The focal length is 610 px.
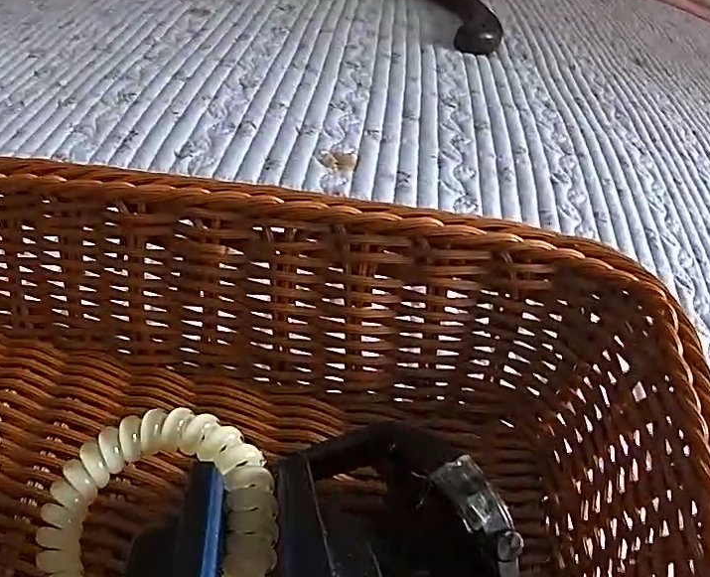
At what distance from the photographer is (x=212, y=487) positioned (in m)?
0.11

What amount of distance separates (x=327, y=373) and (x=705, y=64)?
0.66 metres

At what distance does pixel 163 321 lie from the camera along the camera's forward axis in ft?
0.60

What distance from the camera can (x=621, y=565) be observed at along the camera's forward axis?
140mm

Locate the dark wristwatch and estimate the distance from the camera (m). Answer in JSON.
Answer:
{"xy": [472, 518], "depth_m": 0.118}

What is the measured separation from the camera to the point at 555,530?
168 millimetres

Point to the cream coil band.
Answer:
(144,449)

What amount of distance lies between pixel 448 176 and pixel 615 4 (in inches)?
22.84

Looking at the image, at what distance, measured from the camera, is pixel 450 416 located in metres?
0.19

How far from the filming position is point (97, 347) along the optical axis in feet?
0.62

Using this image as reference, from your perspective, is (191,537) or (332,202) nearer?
(191,537)

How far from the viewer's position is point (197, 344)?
18.7 centimetres

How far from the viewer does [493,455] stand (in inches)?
7.33

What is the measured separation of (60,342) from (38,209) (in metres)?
0.05

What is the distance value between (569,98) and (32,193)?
1.241ft

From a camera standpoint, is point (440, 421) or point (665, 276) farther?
point (665, 276)

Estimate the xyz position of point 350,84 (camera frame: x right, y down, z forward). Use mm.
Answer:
(0, -127, 370)

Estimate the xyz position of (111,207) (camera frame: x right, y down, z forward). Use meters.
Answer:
(-0.072, -0.025, 0.171)

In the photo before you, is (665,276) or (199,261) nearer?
(199,261)
